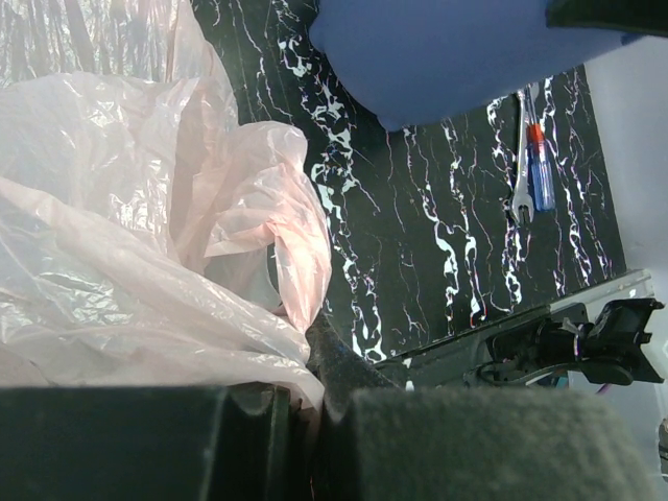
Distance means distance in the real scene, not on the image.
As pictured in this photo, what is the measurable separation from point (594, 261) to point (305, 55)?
531mm

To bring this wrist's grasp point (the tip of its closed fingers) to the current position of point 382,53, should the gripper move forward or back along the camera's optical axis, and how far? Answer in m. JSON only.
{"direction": "forward", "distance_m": 0.258}

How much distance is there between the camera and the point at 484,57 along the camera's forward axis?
349 mm

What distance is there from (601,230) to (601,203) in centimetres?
4.4

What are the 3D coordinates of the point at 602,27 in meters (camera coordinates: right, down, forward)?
(0.158, -0.131, 0.273)

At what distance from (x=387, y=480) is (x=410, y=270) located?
491 mm

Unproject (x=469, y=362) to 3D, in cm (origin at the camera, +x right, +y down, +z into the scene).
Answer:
(16.2, 13.5, 55.0)

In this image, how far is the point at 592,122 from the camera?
0.74m

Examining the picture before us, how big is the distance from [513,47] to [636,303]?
0.35 metres

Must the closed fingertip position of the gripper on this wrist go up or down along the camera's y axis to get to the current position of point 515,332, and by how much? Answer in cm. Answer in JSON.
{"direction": "down", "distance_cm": 8.5}

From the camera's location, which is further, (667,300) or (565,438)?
(667,300)

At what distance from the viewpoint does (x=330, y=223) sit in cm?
46.7

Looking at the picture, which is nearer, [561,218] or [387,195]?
[387,195]

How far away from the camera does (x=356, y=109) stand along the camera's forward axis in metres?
0.50

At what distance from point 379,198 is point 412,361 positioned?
0.606ft

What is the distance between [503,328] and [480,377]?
0.235ft

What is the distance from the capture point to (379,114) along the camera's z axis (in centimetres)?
47.8

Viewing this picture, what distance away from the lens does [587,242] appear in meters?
0.70

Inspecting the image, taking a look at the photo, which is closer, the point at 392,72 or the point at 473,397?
the point at 473,397

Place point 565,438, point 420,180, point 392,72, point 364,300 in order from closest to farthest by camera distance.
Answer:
1. point 565,438
2. point 392,72
3. point 364,300
4. point 420,180

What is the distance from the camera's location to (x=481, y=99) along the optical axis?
1.322 feet

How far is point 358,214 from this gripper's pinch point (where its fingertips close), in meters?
0.34

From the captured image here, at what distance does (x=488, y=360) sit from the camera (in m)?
0.57

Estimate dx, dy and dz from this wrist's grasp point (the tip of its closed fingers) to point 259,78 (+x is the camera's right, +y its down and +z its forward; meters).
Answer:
(-0.063, -0.189, 0.294)

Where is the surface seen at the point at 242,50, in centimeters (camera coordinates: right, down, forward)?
(-9.0, -19.5, 43.6)

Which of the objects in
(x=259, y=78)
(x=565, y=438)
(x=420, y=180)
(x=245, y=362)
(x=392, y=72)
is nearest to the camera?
(x=565, y=438)

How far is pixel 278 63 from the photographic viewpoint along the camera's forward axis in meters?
0.46
